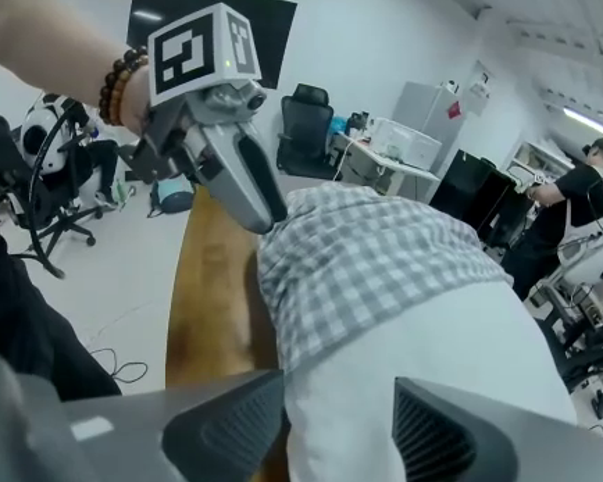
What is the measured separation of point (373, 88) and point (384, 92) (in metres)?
0.123

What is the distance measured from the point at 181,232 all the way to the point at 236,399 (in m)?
1.686

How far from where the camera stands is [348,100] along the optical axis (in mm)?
1827

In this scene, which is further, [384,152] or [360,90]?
[360,90]

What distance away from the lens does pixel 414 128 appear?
66.66 inches

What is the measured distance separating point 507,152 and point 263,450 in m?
3.940

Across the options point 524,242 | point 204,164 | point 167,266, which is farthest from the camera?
point 167,266

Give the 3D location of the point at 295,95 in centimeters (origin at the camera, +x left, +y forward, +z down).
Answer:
(8.9, 168.9, -124.3)

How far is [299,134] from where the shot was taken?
5.950ft

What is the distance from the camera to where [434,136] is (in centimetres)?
165.8

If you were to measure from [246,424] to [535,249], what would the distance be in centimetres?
140.1

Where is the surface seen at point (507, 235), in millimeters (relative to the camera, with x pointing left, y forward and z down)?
(-1961, 1496, -116)

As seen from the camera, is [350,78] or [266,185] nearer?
[266,185]

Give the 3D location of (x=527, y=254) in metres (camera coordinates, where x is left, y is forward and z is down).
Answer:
(-1.194, 0.764, 0.036)

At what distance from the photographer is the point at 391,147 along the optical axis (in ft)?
4.397

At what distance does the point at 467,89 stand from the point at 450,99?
2.089ft

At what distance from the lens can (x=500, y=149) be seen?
7.069 feet

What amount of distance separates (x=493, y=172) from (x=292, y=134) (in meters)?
1.595

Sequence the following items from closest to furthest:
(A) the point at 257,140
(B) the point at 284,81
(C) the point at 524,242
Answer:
1. (A) the point at 257,140
2. (C) the point at 524,242
3. (B) the point at 284,81

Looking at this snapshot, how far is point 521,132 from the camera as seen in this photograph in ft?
6.554

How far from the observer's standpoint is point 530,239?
76.7 centimetres

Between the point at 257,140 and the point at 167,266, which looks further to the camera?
the point at 167,266

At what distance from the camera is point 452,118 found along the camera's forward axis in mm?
1560
